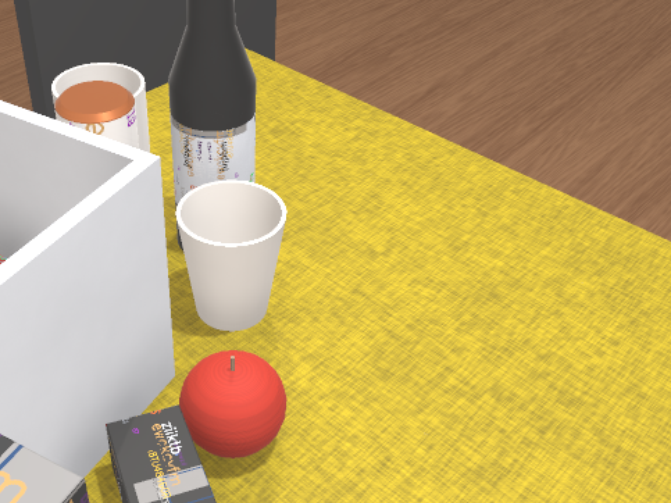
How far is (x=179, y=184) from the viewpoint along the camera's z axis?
60.7 cm

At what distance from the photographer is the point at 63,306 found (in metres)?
0.405

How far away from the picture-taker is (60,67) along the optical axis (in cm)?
196.0

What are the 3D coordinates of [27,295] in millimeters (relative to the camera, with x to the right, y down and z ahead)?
(-140, 20, 376)

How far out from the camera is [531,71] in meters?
2.700

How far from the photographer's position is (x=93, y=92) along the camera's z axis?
0.560m

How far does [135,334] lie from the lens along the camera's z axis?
0.481 m

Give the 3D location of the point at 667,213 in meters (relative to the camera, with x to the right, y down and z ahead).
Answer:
(0.805, -0.093, 2.157)

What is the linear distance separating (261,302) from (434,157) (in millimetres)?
267

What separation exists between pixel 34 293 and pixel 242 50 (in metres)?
0.246

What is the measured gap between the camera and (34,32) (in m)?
1.859

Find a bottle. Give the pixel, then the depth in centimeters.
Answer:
[211, 77], 54.8 centimeters

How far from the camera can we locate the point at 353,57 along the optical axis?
2.703 meters

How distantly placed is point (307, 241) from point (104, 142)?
0.247 m

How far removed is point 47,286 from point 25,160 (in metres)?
0.123

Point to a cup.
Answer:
(231, 267)
